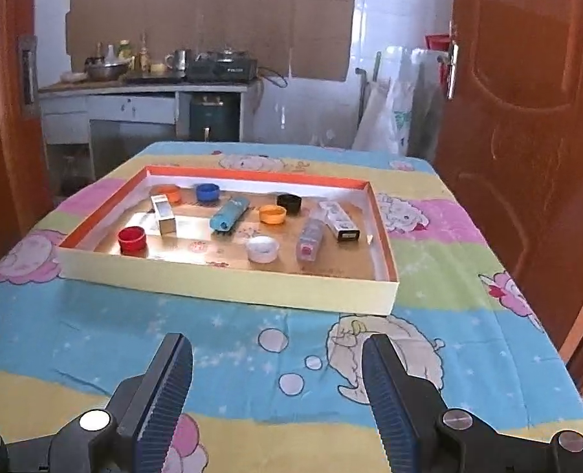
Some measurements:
Question: Give the range difference of point <319, 117> relative to point <193, 238>.
Answer: About 6.1 feet.

Question: I want to know how far point <179, 80> is from the camera.
Answer: About 5.9 feet.

Question: Where along the depth axis is point <93, 39>, counting from the camera?
Answer: About 6.8 feet.

Question: Can you tell me which is farther away, point <132, 134> or point <465, 328>?
Answer: Point <132, 134>.

